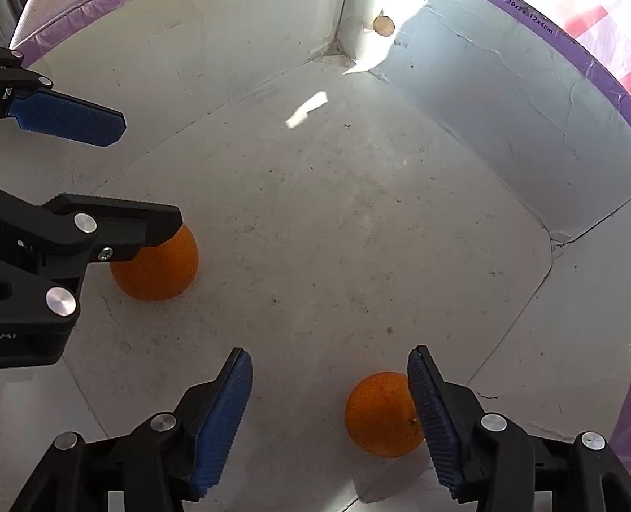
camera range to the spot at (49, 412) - 140mm.
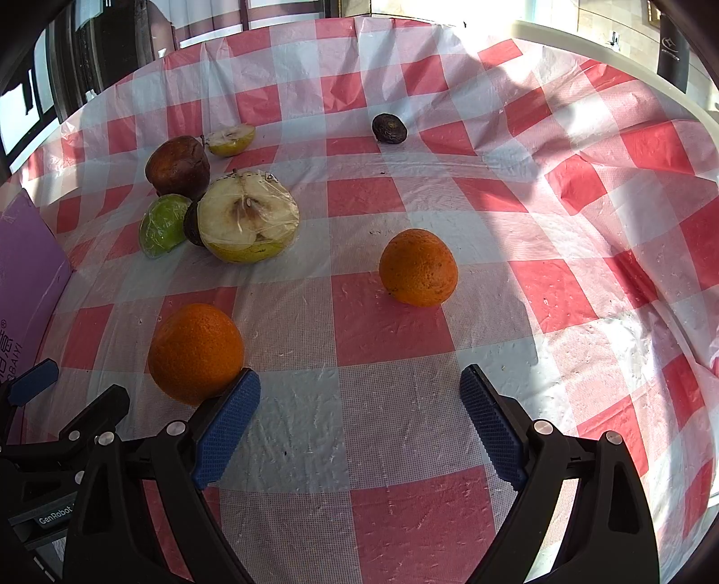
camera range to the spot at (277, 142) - 292mm.
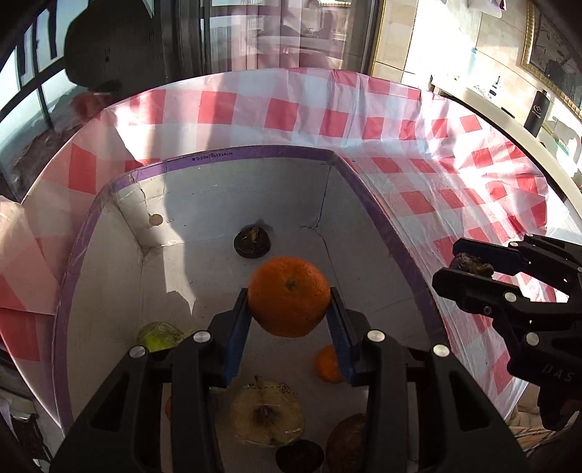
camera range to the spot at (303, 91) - 324mm.
